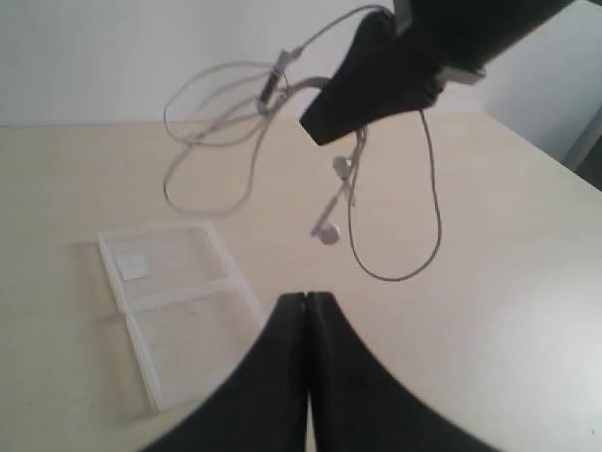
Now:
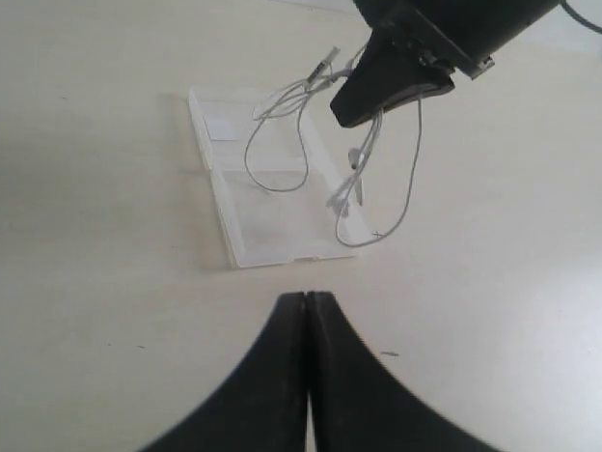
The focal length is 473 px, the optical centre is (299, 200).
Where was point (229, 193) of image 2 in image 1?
[145, 334]
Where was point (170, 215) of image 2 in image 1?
[86, 372]
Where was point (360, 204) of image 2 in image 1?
hidden
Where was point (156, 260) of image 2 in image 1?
[75, 424]
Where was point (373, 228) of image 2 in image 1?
hidden
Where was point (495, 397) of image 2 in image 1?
out of view
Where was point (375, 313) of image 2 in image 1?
hidden
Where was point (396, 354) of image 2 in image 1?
out of view
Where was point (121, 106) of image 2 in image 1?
[30, 267]
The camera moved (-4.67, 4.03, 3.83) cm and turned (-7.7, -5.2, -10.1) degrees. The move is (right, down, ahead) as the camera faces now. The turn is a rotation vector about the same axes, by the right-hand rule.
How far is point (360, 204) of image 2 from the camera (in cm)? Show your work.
Match in image 1: hidden, so can't triangulate
Estimated depth ≈ 42.2 cm
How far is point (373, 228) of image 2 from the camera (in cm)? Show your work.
Match in image 1: hidden, so can't triangulate
Estimated depth ≈ 40.8 cm
